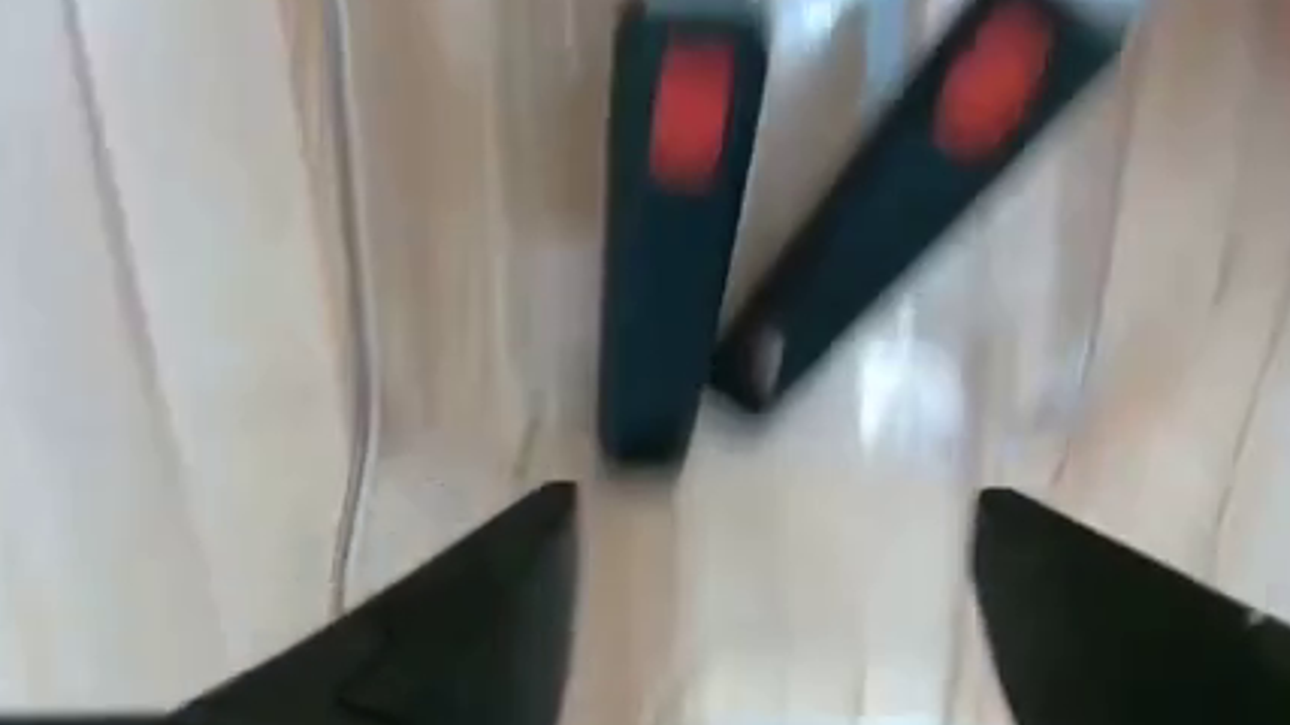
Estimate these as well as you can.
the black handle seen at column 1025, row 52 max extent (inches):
4
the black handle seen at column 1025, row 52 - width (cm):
2
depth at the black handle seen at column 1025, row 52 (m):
0.16
